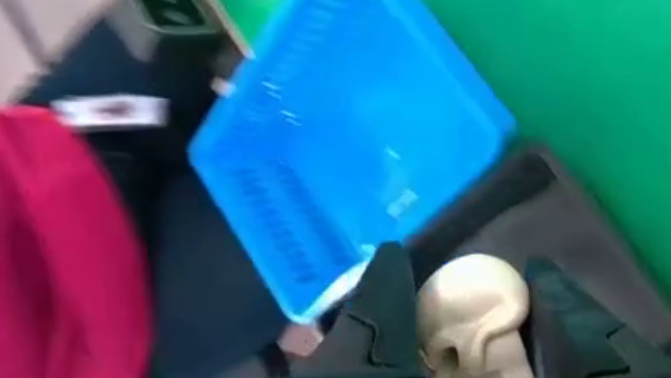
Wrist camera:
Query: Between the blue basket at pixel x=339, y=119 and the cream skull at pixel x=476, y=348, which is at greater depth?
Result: the blue basket
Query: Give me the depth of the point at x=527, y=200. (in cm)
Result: around 23.8 cm
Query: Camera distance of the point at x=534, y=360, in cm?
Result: around 7.8 cm
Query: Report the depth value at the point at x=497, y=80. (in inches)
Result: around 9.5 in
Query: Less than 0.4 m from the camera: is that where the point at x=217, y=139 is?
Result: yes
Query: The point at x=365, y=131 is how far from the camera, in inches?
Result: around 11.7 in
